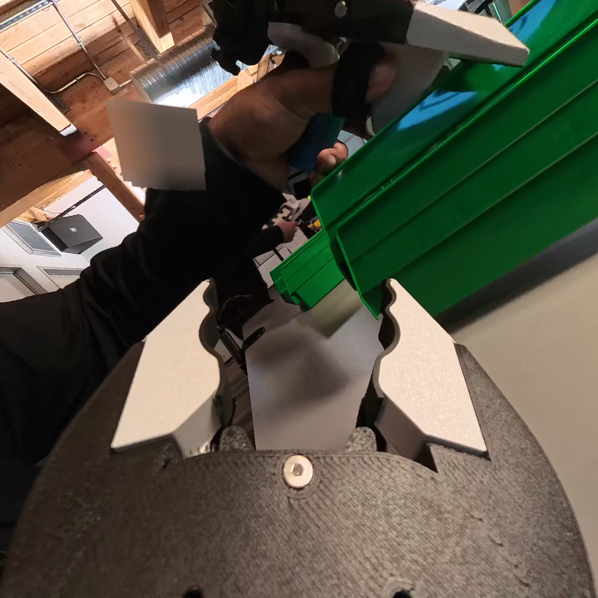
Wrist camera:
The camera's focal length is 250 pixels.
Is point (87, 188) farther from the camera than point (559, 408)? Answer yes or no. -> Yes
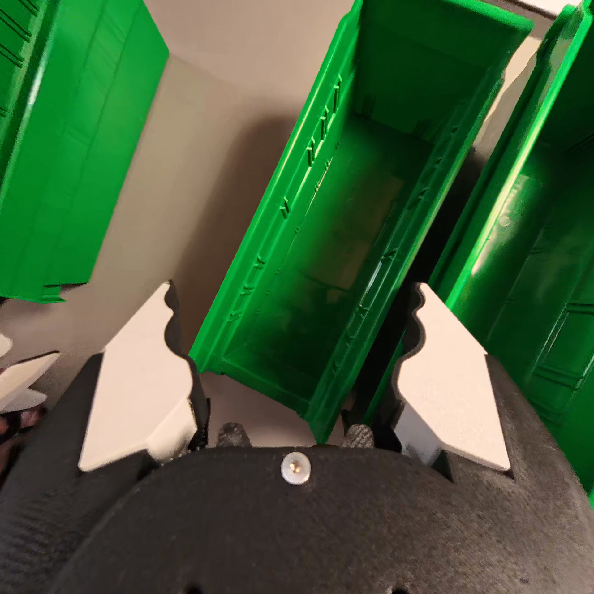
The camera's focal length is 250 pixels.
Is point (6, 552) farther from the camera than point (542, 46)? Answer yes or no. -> No
